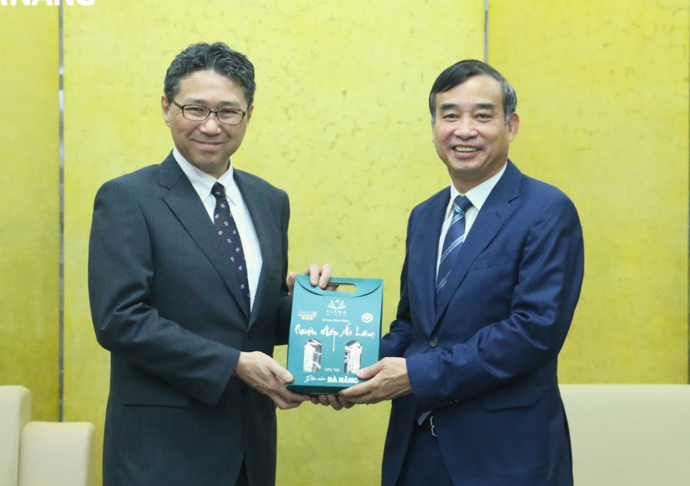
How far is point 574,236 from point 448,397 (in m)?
0.54

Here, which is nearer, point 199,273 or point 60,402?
point 199,273

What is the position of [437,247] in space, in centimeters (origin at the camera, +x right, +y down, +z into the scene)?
(26, 1, 213)

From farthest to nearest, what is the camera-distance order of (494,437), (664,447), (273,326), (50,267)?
(50,267), (664,447), (273,326), (494,437)

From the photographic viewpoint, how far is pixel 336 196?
3.41m

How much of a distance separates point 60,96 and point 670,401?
273 cm

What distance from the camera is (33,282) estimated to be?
359 cm

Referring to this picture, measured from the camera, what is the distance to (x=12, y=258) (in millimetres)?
3572

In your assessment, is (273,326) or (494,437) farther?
(273,326)

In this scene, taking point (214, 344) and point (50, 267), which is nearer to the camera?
point (214, 344)

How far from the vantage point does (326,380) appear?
2.04 meters

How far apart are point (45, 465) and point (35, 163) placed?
4.70 feet

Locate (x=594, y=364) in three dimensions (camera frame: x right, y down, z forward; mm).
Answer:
(1149, 563, 3552)

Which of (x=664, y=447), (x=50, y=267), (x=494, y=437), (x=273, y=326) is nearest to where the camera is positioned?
(x=494, y=437)

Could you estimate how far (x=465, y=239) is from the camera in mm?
2038

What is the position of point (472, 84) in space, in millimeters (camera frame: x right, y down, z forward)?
(349, -433, 2101)

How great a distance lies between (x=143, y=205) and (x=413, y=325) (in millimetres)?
809

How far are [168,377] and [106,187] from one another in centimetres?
55

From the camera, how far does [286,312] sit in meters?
2.37

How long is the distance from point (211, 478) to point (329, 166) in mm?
1695

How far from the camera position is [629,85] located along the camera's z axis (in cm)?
352

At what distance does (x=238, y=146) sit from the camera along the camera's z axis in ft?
7.31

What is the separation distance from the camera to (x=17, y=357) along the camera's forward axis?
3.60 metres
